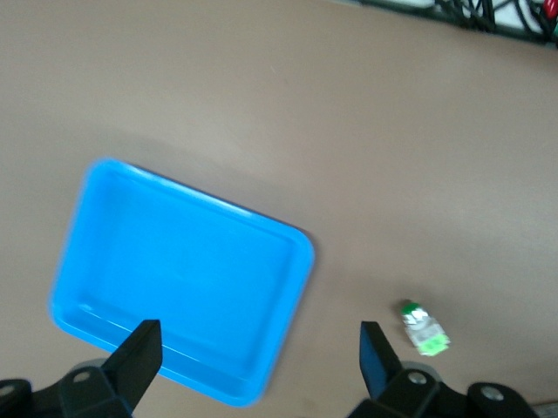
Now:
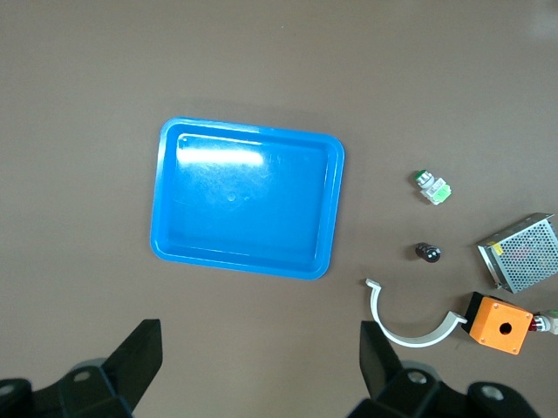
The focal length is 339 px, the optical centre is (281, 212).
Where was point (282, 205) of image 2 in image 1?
[222, 297]
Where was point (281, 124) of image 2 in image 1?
[243, 195]
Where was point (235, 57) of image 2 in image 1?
[205, 95]
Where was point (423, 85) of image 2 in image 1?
[445, 188]
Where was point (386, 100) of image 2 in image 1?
[390, 196]
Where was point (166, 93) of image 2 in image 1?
[111, 122]
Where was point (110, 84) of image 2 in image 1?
[48, 94]
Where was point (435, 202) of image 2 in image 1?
[422, 352]
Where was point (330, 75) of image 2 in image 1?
[321, 145]
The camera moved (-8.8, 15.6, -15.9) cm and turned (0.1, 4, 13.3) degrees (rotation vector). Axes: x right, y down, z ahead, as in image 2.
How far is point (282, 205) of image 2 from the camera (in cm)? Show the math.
In image 1: (222, 297)
Lens distortion: small
Corrected for the turn = (222, 297) rotated by (-0.1, -4, -13.3) degrees = (219, 313)
Shift in y = 313 - 205 = 108 px
Pixels from centre = 313 - 212 = 101 px
Depth = (focal length * move down - pixels from centre * move ahead) / shift = (339 * 15.6 - 101 * (-15.9)) / 108 = (5288.4 - (-1605.9)) / 108 = 6894.3 / 108 = 63.8 cm
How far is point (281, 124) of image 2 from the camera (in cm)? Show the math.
In image 1: (243, 195)
Lens distortion: small
Corrected for the turn = (243, 195) rotated by (-0.1, -4, -13.3) degrees = (216, 207)
Shift in y = 207 - 124 = 83 px
Pixels from centre = 207 - 212 = -5 px
Depth = (focal length * move down - pixels from centre * move ahead) / shift = (339 * 15.6 - (-5) * (-15.9)) / 83 = (5288.4 - 79.5) / 83 = 5208.9 / 83 = 62.8 cm
